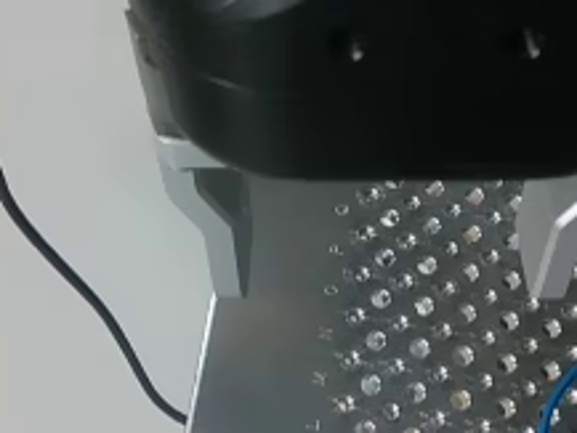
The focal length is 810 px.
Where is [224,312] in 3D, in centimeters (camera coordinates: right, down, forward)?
(-2.8, 4.2, 35.2)

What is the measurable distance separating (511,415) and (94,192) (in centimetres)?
21.5

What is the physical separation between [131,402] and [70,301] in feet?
0.177

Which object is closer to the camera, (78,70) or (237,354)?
(237,354)

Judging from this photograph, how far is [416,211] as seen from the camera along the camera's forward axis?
1.248 ft

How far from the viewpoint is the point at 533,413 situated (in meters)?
0.348

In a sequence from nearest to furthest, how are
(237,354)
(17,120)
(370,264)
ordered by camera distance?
(237,354), (370,264), (17,120)

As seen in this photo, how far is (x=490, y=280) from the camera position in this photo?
37.0 cm

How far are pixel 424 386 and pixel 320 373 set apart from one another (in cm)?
4.6

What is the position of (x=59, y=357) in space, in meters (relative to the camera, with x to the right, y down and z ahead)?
(-0.099, 0.061, 0.355)

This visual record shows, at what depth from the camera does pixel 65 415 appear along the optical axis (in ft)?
1.137

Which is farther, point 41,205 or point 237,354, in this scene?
point 41,205

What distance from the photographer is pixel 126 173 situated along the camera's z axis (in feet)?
1.265

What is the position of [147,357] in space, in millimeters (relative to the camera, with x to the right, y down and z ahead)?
(-62, 62, 354)

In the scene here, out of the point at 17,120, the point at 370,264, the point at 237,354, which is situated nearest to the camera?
the point at 237,354

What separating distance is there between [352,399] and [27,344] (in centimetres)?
14.3

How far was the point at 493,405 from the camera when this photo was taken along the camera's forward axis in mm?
348

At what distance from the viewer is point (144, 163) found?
389mm

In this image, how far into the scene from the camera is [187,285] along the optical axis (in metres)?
0.366

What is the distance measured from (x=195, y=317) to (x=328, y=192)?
0.278ft

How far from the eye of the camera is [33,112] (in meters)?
0.395

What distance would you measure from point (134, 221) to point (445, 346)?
0.502 feet
